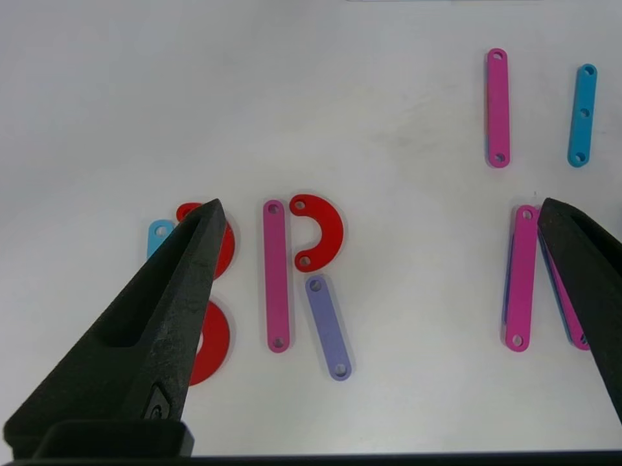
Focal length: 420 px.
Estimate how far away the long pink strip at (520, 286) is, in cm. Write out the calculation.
Real size ≈ 13.0 cm
Edges: (516, 351), (526, 205)
Size in pixels = √((526 − 516)² + (351 − 205)²) = 146 px
Depth = focal length × real size ÷ size in pixels = 420 × 13.0 ÷ 146 = 37.4 cm
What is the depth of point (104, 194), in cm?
36.5
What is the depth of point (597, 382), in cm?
35.3
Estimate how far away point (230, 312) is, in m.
0.345
